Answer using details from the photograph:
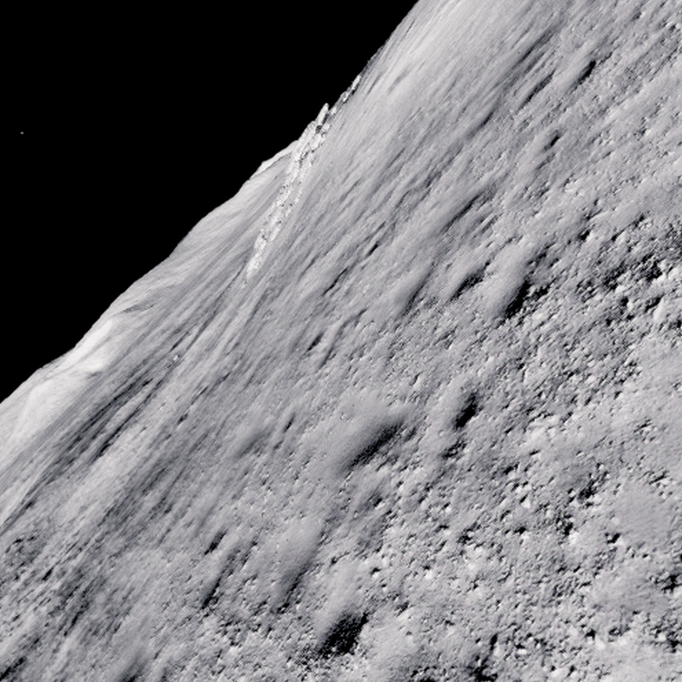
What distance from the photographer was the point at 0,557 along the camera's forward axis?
31.1 metres

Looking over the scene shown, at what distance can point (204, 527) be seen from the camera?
8.20 meters

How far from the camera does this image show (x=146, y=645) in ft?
23.6

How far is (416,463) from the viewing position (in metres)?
4.50

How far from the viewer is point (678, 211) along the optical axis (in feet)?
12.2

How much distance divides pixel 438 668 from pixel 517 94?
8.64m

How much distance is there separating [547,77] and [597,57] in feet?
3.24

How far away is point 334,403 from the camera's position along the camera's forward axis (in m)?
6.81

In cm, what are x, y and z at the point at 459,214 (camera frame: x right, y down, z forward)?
(187, -201, 707)

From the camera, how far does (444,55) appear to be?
13.4 meters

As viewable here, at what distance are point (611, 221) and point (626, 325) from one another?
1349 mm

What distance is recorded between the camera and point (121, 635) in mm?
8363

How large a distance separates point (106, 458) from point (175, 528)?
19.7 m

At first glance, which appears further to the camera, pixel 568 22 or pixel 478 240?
pixel 568 22

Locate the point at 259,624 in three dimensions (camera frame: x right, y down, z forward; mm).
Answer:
(-948, 3288, 5033)

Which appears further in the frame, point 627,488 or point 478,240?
point 478,240

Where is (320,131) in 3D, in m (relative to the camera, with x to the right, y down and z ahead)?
(-1.18, -11.54, 24.50)

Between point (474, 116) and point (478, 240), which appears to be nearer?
point (478, 240)

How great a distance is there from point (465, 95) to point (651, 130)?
6.76 m

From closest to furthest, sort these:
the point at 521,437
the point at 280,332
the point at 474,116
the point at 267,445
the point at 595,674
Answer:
the point at 595,674
the point at 521,437
the point at 267,445
the point at 474,116
the point at 280,332

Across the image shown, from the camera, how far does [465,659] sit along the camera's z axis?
298 cm

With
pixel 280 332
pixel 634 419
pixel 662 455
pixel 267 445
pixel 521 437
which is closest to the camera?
pixel 662 455

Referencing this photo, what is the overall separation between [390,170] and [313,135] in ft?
49.3
